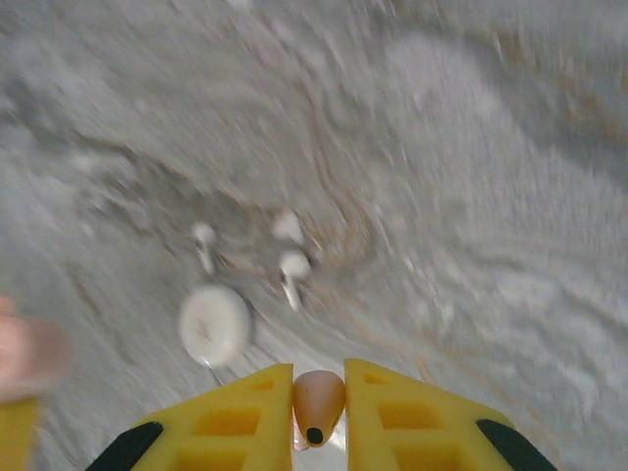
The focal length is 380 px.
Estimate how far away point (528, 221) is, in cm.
17.9
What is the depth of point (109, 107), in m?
0.334
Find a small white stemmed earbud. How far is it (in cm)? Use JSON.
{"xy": [295, 267], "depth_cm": 22.1}
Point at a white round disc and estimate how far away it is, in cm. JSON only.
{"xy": [214, 321], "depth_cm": 23.0}
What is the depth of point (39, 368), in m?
0.111
